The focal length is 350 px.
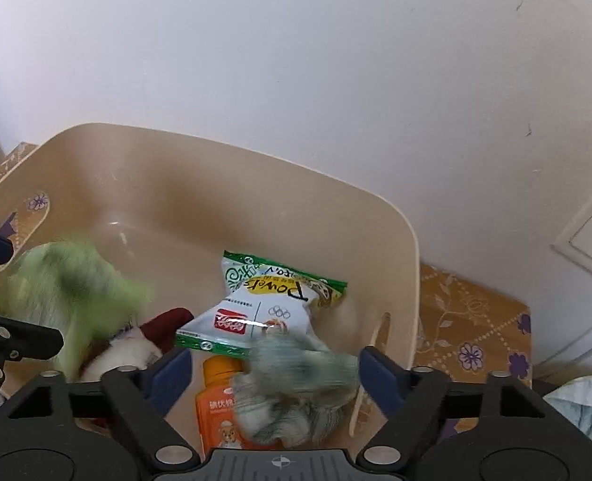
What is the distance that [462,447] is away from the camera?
0.051 meters

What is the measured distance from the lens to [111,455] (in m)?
0.047

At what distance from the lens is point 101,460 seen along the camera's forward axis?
4.4 centimetres

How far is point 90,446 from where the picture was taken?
0.048m

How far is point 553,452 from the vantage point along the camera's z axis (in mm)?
45

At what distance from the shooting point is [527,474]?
43 millimetres

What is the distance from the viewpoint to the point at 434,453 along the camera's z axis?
0.051m

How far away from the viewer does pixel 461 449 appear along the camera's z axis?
5.1cm
